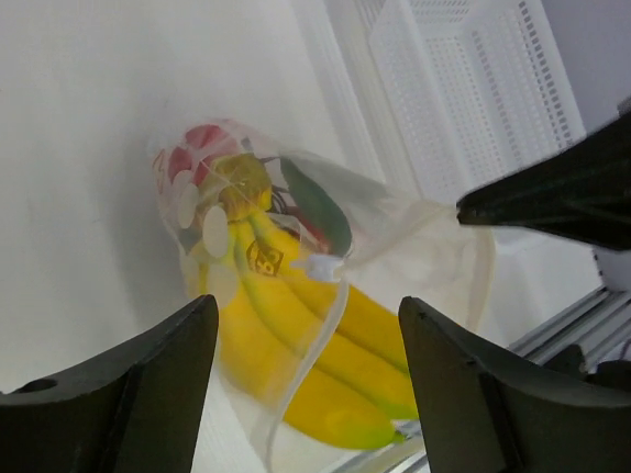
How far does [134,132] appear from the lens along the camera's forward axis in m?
0.39

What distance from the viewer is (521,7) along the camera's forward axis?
590 mm

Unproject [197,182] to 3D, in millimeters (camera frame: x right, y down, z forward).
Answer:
(-79, -36, 289)

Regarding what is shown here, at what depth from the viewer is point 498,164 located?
0.64m

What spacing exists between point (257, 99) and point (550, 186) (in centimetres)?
36.2

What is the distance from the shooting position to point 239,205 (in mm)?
268

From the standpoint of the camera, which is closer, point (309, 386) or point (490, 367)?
point (490, 367)

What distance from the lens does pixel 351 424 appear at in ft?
0.77

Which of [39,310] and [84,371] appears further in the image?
[39,310]

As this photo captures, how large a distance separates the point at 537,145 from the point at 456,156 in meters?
0.25

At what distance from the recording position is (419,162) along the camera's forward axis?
1.743ft

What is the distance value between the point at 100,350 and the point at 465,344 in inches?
13.20

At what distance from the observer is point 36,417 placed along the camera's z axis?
52mm

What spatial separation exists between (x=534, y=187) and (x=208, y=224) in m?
0.19

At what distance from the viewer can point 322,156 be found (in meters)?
0.49

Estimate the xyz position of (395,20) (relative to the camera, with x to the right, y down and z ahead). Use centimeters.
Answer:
(8.7, -23.7, 47.3)

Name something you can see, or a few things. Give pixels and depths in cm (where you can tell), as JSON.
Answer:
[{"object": "clear rigid tray", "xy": [480, 81]}, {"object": "yellow bananas", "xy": [316, 367], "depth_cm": 24.3}]

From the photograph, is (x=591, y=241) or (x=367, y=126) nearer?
(x=591, y=241)
